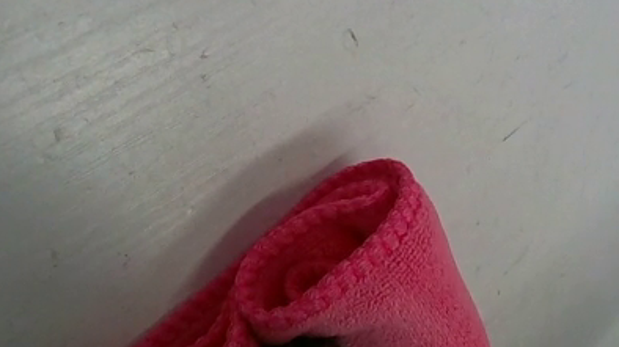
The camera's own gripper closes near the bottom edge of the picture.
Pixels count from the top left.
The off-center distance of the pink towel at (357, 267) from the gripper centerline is 1.1 centimetres right.
